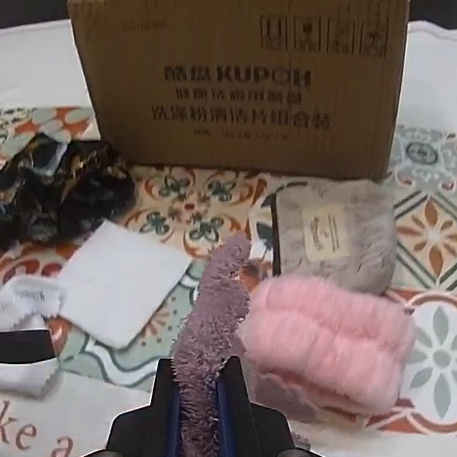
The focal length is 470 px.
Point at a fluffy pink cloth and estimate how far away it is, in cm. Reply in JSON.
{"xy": [347, 344], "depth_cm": 21.2}
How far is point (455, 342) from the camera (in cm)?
24.6
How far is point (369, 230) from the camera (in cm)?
28.5
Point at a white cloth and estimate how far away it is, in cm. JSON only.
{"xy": [120, 276], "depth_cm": 30.7}
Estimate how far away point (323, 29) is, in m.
0.260
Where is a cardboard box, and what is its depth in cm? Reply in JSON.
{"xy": [267, 57], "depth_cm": 28.6}
